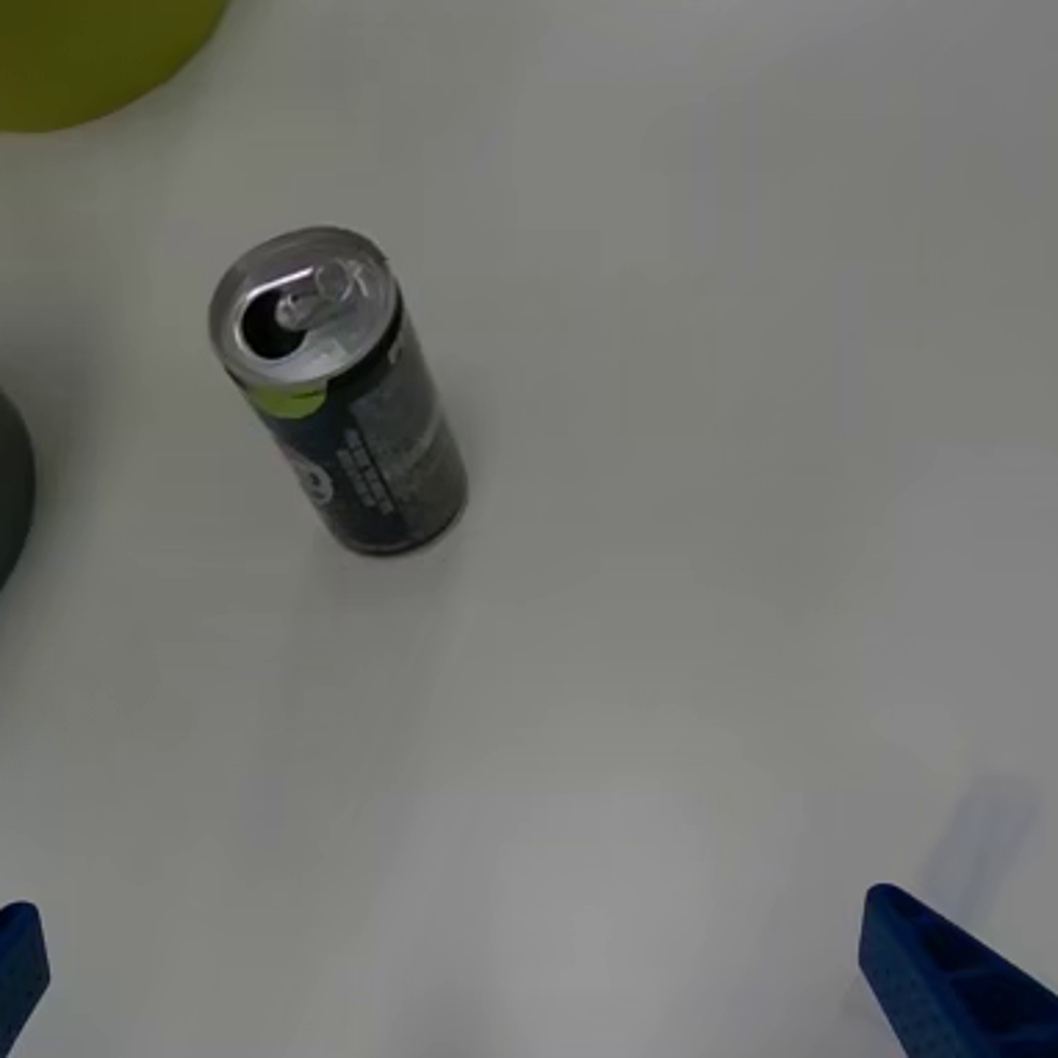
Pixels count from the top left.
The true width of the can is 4.6 centimetres.
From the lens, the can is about 28.4 centimetres away.
